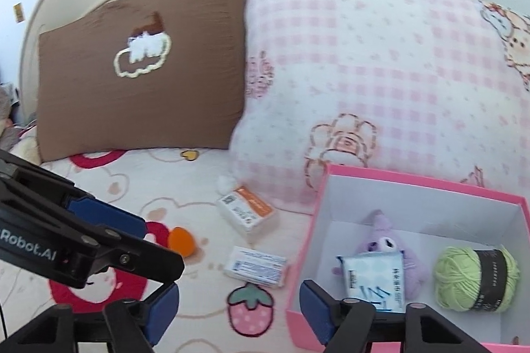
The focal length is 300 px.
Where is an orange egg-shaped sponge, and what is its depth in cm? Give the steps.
Location: (180, 241)
Edge pixels: (169, 233), (196, 250)
Span in pixels = sqrt((196 - 169)^2 + (250 - 233)^2) = 32 px
True span ≈ 4.7 cm
Distance = focal length * true span / span in pixels = 300 * 4.7 / 32 = 44.1 cm
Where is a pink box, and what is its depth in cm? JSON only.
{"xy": [434, 215], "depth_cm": 35.2}
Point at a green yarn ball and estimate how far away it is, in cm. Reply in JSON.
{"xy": [459, 265], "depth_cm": 27.7}
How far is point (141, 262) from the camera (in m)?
0.15
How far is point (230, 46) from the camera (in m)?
0.44
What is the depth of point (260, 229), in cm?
43.9
